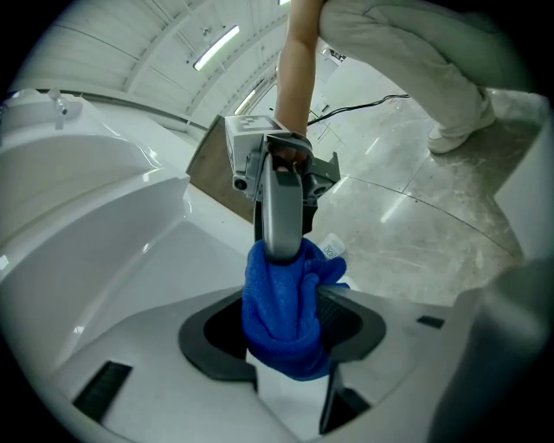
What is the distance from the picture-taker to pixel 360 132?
0.70 meters

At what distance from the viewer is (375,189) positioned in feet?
1.26

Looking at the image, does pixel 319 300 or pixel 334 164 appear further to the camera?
pixel 334 164

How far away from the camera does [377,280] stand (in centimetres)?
23.5

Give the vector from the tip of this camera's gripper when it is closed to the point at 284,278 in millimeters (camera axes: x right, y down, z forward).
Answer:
(-3, -10, -17)

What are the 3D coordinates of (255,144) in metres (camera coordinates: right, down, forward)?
(-0.024, -0.082, 0.127)

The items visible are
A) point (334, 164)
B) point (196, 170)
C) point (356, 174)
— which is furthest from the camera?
point (196, 170)

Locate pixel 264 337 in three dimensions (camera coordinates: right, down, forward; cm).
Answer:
(-0.9, 7.4, 6.7)

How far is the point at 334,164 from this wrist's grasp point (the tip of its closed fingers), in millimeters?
153

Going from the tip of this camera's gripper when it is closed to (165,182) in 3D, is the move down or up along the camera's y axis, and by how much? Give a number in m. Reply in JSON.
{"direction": "up", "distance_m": 0.093}

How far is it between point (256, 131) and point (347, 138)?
105.0 centimetres

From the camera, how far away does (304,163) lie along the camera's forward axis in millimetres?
138

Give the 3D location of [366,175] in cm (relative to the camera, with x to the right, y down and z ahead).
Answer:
(36.1, -18.7, 45.9)

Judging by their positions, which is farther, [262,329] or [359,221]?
[359,221]

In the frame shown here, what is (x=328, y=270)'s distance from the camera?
107 mm

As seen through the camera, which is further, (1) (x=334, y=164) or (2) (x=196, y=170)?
(2) (x=196, y=170)

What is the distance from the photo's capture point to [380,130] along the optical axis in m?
0.51

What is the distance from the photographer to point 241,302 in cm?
8.2

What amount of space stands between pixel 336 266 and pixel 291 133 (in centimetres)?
14.3

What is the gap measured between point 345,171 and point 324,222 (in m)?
0.32

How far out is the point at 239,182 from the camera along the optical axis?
0.558 feet

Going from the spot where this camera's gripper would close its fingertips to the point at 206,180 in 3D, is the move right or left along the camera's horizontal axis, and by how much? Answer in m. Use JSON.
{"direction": "left", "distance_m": 0.504}

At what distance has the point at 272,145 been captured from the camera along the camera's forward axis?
120 millimetres

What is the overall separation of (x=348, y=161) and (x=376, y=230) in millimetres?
510

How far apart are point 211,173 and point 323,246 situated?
32.38 inches

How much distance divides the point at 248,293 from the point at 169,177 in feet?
0.46

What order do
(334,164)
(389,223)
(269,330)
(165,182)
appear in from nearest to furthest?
(269,330) < (165,182) < (334,164) < (389,223)
